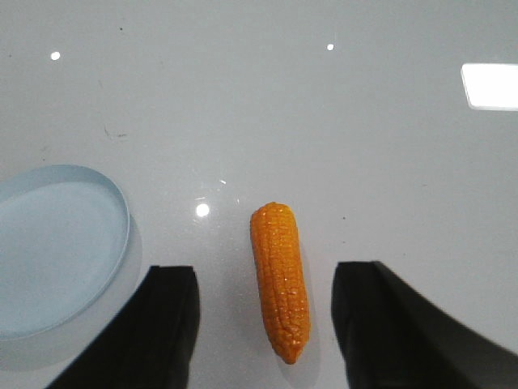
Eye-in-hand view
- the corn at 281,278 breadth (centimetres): 3.9
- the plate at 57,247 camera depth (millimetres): 403
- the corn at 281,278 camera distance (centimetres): 32.9
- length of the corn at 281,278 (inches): 5.3
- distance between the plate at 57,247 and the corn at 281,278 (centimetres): 23.3
